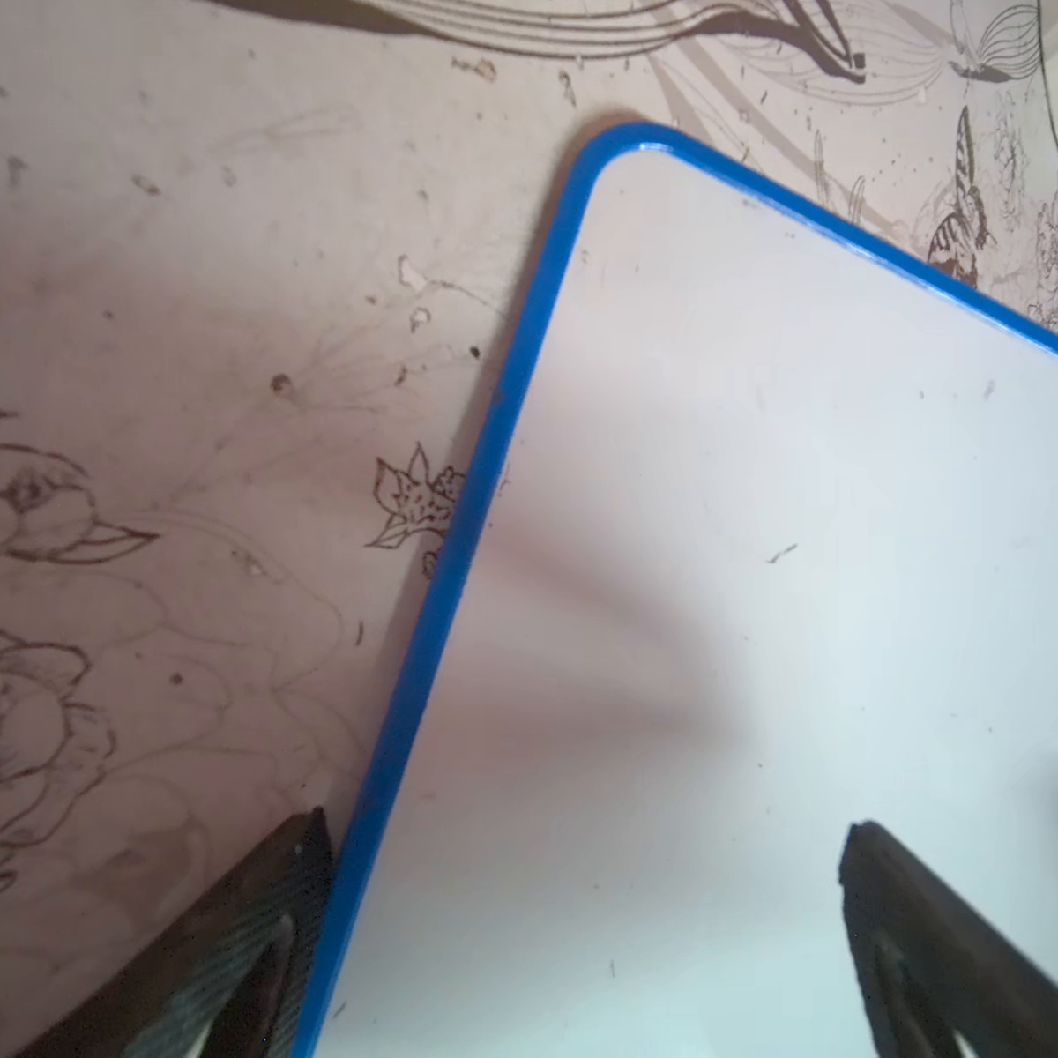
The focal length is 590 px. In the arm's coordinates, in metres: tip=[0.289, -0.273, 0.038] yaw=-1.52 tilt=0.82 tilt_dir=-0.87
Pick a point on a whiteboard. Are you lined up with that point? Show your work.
Whiteboard: at (852, 563)
Spot straight below the gripper: (514, 805)
Offset right in the image: about 0.071 m
Offset up in the image: about 0.040 m
Image right, in the arm's axes = (cos(yaw), sin(yaw)) = (cos(-1.52), sin(-1.52)) = (0.051, -0.999)
Image up, in the arm's axes = (-sin(yaw), cos(yaw)) = (0.999, 0.051)
Move = offset right * image right + offset up * image up = 0.071 * (0.051, -0.999) + 0.040 * (0.999, 0.051) = (0.044, -0.069) m
New position = tip + move = (0.289, -0.273) + (0.044, -0.069) = (0.333, -0.342) m
Length of the move = sqrt(0.044^2 + (-0.069)^2) = 0.082 m
Lined up (within 0.02 m)? 0.082 >= 0.02, so no
